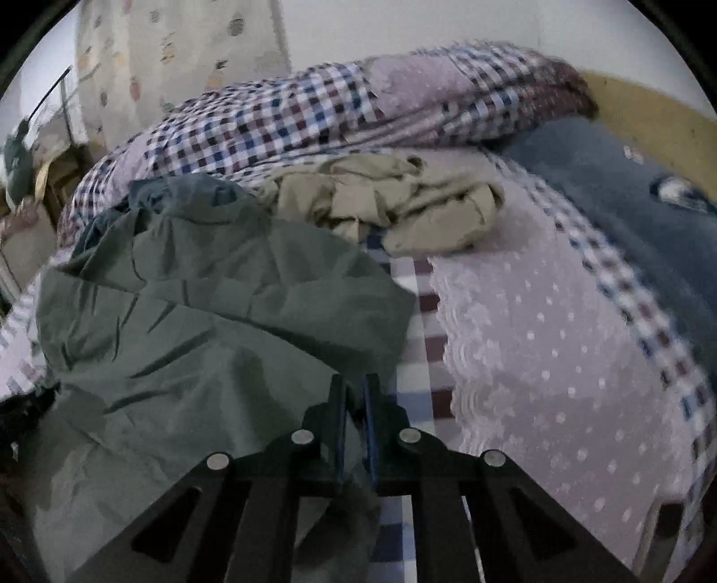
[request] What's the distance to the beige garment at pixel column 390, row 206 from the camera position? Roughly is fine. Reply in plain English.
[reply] The beige garment at pixel column 390, row 206 appears at a camera distance of 31 centimetres.
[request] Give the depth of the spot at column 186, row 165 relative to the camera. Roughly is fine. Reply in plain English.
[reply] Looking through the camera, the spot at column 186, row 165 is about 57 centimetres away.
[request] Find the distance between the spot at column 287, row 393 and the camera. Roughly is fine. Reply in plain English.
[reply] The depth of the spot at column 287, row 393 is 16 centimetres.
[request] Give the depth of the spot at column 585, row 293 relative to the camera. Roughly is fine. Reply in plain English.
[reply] The z-distance from the camera to the spot at column 585, row 293 is 24 centimetres.
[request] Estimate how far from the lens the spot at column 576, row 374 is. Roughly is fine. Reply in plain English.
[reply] The image puts the spot at column 576, row 374 at a depth of 18 centimetres.
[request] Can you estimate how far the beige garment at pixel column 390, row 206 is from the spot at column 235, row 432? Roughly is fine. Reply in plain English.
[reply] The Euclidean distance from the spot at column 235, row 432 to the beige garment at pixel column 390, row 206 measures 28 centimetres.
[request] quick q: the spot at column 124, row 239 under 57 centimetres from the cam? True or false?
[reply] True.
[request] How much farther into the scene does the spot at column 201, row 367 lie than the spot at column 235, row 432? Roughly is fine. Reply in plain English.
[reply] The range offset of the spot at column 201, row 367 beyond the spot at column 235, row 432 is 3 centimetres.
